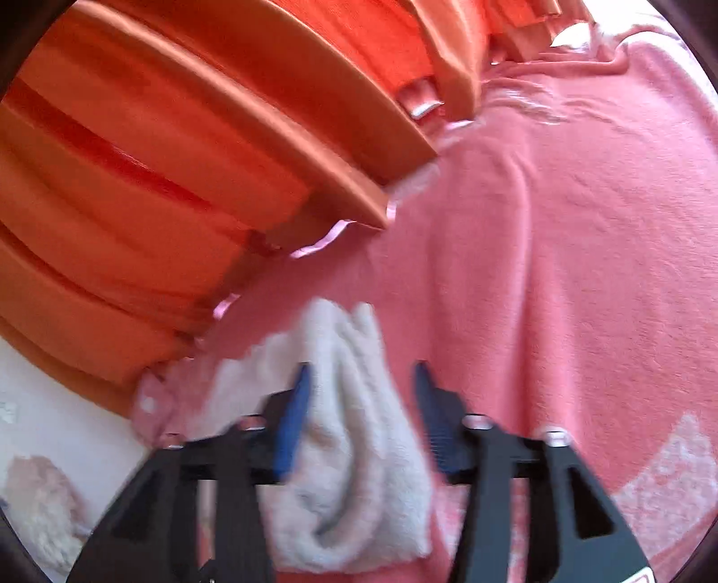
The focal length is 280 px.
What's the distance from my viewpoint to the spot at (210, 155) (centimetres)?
I'd say 27.2 centimetres.
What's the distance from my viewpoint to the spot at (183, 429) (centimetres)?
I'd say 47.5 centimetres.
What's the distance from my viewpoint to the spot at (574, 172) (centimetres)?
I'd say 17.6 centimetres.
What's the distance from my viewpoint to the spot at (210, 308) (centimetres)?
I'd say 55.1 centimetres.
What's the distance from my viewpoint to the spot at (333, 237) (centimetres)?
I'd say 42.8 centimetres.
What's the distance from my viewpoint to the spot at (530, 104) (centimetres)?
I'd say 23.2 centimetres.
